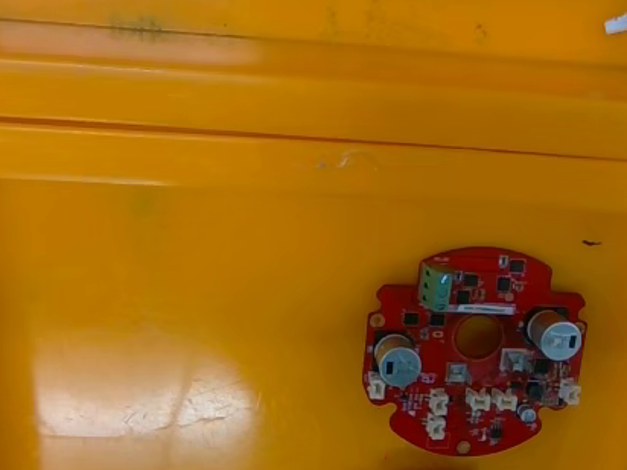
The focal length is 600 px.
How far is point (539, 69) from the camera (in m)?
0.21
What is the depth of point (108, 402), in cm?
25.8
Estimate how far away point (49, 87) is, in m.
0.15
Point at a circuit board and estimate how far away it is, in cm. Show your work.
Location: (471, 353)
Opposite edges: (365, 346), (581, 356)
Apparent span = sqrt((581 - 365)^2 + (356 - 346)^2) = 216 px
True span ≈ 9.0 cm
Depth = focal length * true span / apparent span = 600 * 9.0 / 216 = 25.0 cm
